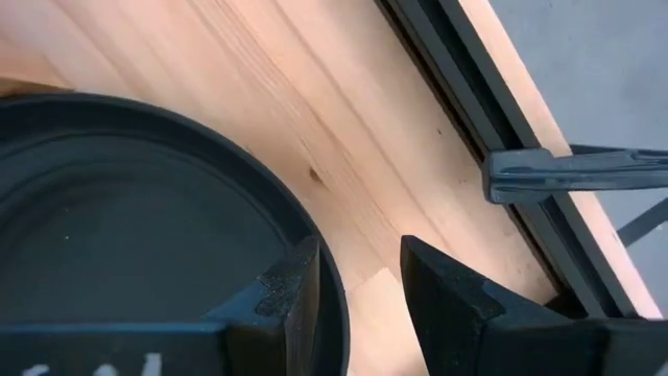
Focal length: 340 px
jaws-to-clamp @ (574, 172) translation - 8.3 centimeters right, 1.7 centimeters up and 2.8 centimeters forward
